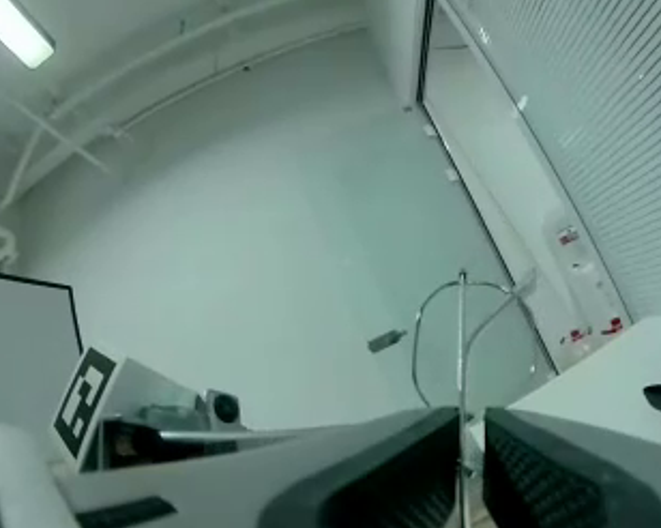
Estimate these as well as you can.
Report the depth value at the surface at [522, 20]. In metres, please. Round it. 0.7
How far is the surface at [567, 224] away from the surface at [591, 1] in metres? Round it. 1.5
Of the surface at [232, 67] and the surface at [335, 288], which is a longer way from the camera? surface at [232, 67]
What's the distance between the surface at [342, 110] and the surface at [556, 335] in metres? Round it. 2.0
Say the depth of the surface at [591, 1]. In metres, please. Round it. 0.4
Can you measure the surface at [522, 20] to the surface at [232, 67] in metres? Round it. 2.2
